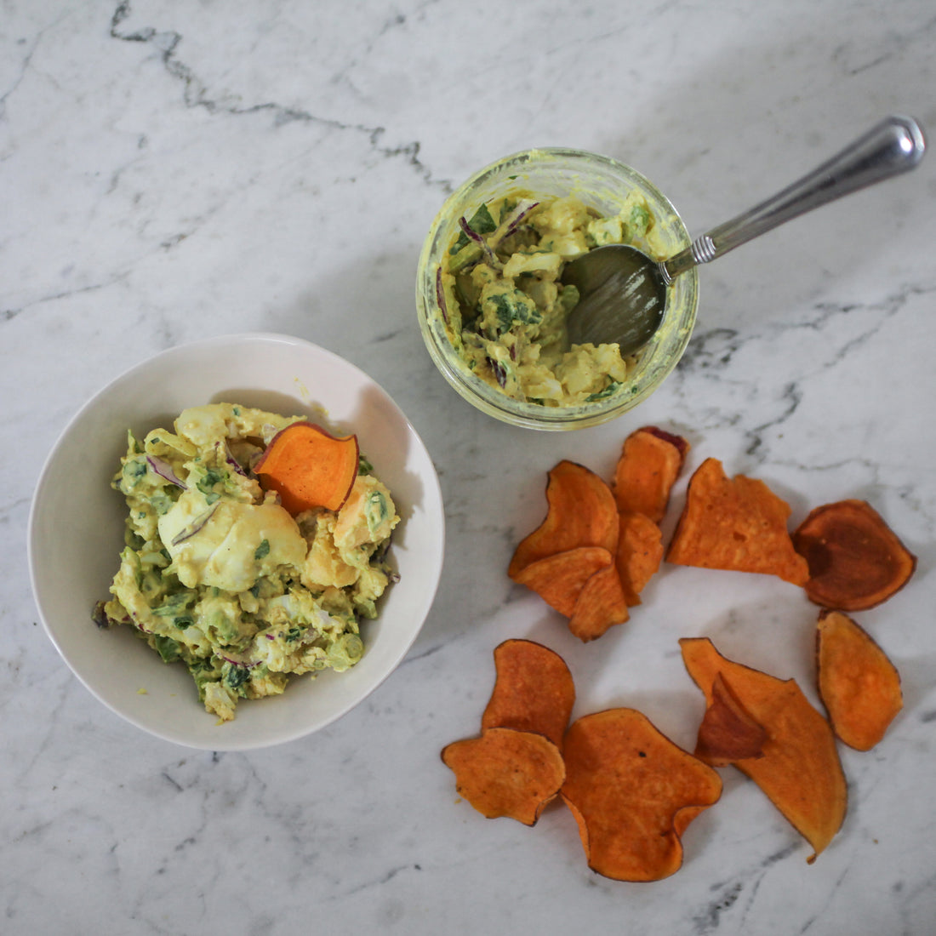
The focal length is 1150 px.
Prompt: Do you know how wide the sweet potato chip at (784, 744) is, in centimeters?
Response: About 3.6 cm.

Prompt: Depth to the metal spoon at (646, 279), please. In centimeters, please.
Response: It's roughly 38.2 cm from the lens.

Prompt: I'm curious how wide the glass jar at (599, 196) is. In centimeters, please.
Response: roughly 9.3 cm

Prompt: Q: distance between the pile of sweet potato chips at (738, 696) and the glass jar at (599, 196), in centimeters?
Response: About 18.6 cm apart.

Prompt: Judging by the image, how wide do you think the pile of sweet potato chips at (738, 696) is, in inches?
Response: Roughly 6.5 in.

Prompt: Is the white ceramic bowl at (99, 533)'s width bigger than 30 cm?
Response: No.

